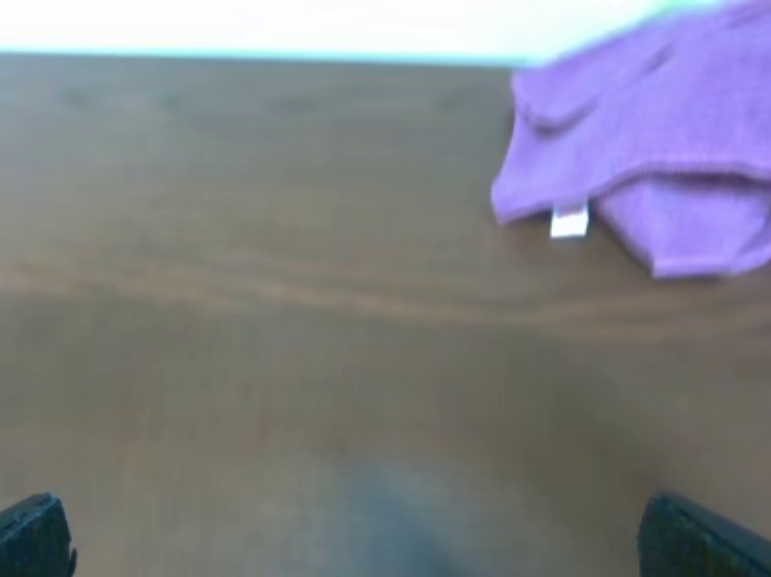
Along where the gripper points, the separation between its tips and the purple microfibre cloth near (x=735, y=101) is 27 centimetres.
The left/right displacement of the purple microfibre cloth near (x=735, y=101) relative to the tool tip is 21 centimetres right.
